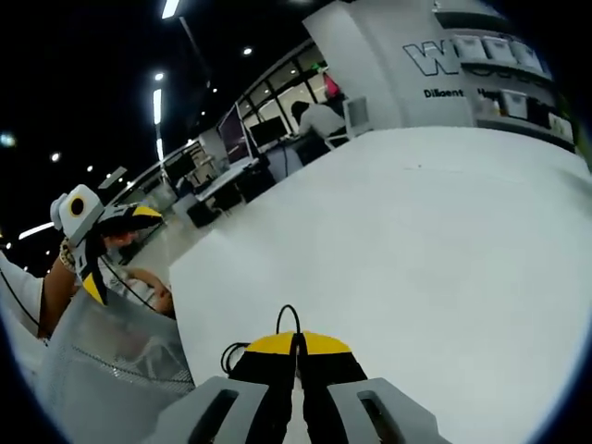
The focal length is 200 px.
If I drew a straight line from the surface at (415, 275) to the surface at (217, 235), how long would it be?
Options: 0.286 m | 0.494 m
0.494 m

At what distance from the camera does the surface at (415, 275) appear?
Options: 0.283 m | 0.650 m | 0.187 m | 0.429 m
0.187 m

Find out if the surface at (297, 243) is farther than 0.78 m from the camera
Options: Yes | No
No

